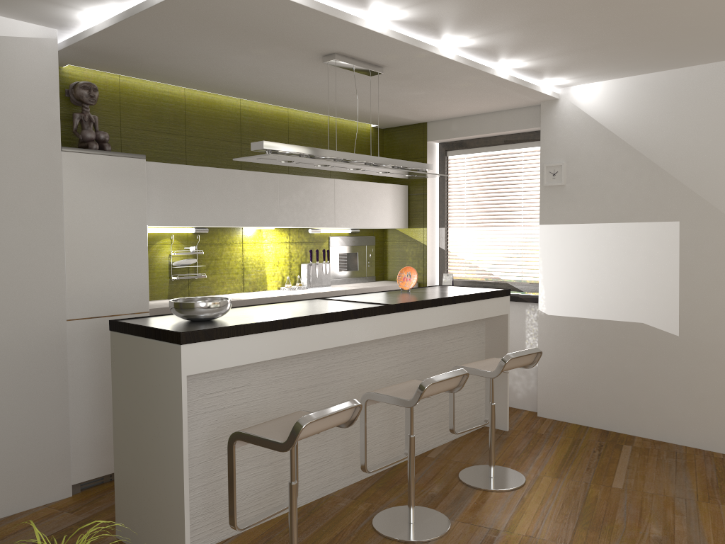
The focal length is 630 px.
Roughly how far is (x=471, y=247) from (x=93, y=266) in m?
3.55

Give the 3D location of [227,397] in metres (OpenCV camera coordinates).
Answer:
(-0.69, 0.64, 3.21)

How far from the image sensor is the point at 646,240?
474 centimetres

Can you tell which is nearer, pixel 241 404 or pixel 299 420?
pixel 299 420

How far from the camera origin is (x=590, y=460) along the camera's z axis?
435cm

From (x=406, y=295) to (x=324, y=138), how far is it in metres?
2.09

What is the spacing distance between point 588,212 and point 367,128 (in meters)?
2.40

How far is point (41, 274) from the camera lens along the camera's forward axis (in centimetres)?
360

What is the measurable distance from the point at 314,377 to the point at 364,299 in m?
0.74

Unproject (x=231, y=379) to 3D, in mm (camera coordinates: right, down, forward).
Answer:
(-674, 551, 3223)

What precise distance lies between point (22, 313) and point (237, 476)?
5.03 feet

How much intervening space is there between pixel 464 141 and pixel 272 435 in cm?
422

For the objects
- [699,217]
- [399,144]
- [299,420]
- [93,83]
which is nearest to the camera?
[299,420]

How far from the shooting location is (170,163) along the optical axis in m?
4.71

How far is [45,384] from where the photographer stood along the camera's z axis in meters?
3.64

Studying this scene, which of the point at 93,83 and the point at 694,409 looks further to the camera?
the point at 694,409

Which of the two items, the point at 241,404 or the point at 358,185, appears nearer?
the point at 241,404

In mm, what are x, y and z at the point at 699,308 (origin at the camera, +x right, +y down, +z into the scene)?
(2426, 262, 4516)

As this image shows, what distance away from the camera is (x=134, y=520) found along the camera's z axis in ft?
10.2

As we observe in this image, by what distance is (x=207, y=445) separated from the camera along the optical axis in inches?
123

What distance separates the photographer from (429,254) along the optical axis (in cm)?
627

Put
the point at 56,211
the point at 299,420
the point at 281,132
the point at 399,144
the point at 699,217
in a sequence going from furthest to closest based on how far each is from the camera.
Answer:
the point at 399,144, the point at 281,132, the point at 699,217, the point at 56,211, the point at 299,420

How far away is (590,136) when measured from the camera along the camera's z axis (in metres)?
4.99
